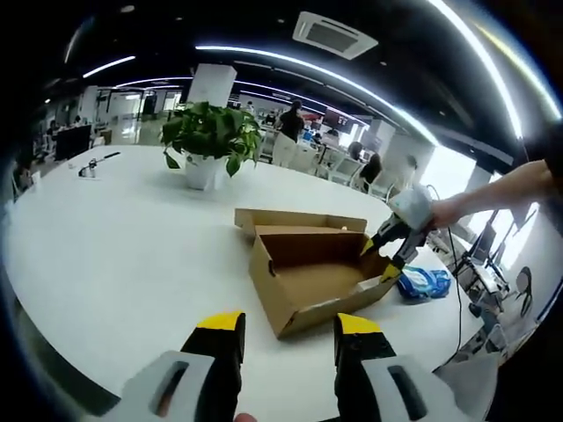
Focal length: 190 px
### What distance separates the surface at [253, 165] from the camera?
97.5 centimeters

### Camera-wise, the blue soft pack at [425, 281] or the surface at [146, 229], which is closer?
the surface at [146, 229]

### The potted plant at [211, 136] — depth?
42.8 centimeters

### Is the brown shoe box at [308, 272] more than 25 centimeters from where the picture was taken? Yes or no?
yes

### I'd like to know how much farther the surface at [142, 189] is than the surface at [296, 344] from where the camera is.
20.8 centimeters

### Roughly how far is the brown shoe box at [308, 272] from the blue soft pack at [425, 281] in the actual scene?
37.5 centimeters

### the depth at the surface at [287, 388]?
18.4 centimeters

### Let me know the depth of the surface at [237, 116].
43.1 centimeters

